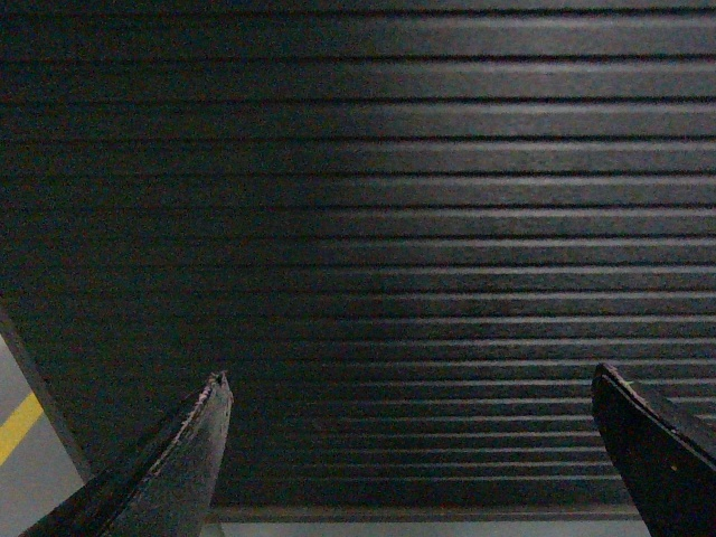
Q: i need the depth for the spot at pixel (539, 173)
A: Approximately 0.287 m.
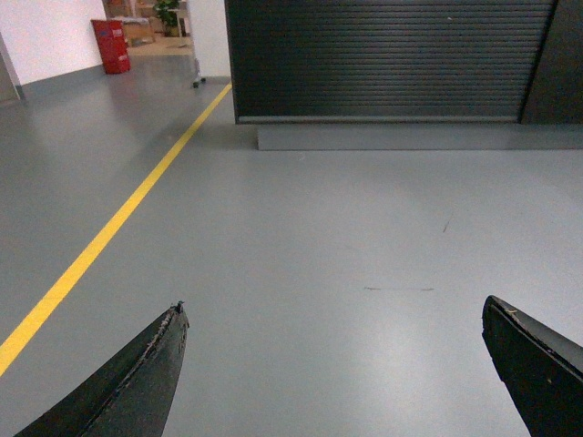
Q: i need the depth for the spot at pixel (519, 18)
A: Approximately 1.513 m.
